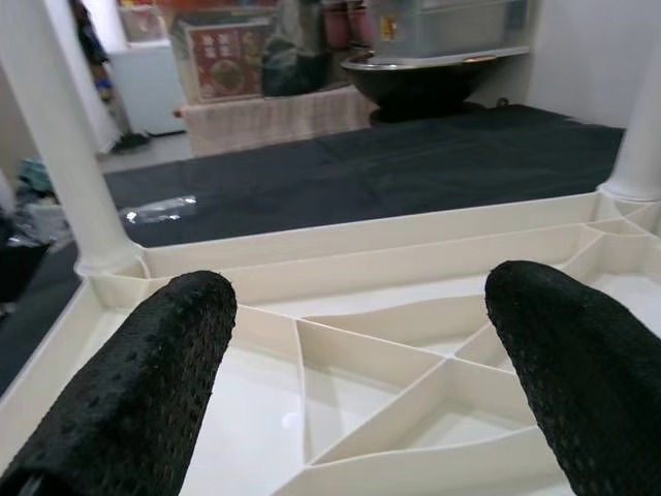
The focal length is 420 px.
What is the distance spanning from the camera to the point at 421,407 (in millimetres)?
212

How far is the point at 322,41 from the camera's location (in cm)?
113.4

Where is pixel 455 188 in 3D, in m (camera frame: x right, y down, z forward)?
(0.140, -0.069, 0.496)

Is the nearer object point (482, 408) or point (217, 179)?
point (482, 408)

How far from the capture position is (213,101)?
1.145 meters

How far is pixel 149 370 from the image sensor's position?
0.064 metres

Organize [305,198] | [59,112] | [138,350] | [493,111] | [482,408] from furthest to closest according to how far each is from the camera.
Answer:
[493,111]
[305,198]
[59,112]
[482,408]
[138,350]

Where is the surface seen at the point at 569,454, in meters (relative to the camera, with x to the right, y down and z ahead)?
(0.041, 0.036, 0.074)

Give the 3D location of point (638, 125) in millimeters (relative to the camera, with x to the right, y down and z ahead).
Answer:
(246, -99, 342)

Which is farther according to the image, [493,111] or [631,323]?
[493,111]

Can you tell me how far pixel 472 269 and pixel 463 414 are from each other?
0.131 metres

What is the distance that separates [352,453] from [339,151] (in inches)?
20.79

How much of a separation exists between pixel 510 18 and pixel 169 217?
0.752m

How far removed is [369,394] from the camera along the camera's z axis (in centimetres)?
22.6

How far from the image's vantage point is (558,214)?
0.371 meters

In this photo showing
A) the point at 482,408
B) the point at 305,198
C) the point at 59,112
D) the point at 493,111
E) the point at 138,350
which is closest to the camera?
the point at 138,350

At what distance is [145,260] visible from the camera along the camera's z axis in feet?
1.112

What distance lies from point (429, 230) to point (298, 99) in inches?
35.59

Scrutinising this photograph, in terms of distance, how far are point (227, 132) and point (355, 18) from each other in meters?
0.471

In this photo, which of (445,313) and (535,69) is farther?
(535,69)

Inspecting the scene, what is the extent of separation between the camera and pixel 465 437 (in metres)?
0.200

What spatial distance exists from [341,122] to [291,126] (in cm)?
14.1

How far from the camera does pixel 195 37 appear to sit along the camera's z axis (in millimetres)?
1068
